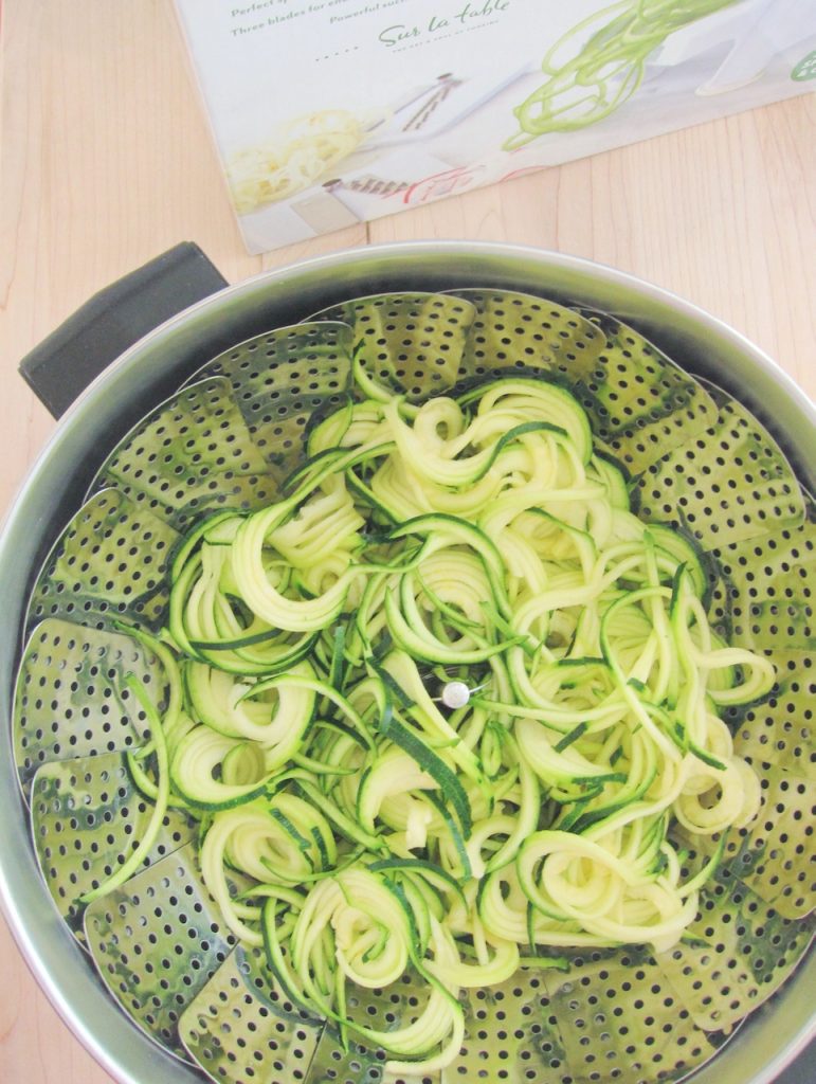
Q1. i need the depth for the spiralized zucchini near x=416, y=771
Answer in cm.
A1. 50.9 centimetres

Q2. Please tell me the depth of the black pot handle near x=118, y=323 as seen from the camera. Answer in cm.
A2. 49.5 centimetres

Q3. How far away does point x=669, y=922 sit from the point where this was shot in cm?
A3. 50.4 centimetres

